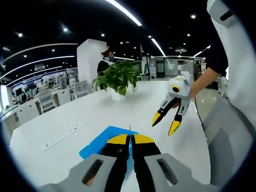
The range from the camera to the leafy plant at (117,78) is 23.9 in.
As the crow flies, the spot at pixel (140,96) to the spot at pixel (136,109) is 10.9 in.
Judging by eye, the spot at pixel (81,85) is 91.4 in from the camera.
In this image, the depth of the spot at pixel (140,96) is roughly 31.4 in.
Between the spot at pixel (72,115) and the spot at pixel (81,133), the lens is nearest to the spot at pixel (81,133).
In this image, the depth of the spot at pixel (189,59) is roughly 169.2 in.
The z-distance from the camera to the spot at pixel (103,139) is 10.3 in.
Between the leafy plant at (117,78) and the spot at pixel (103,139), the distance is 17.6 in.
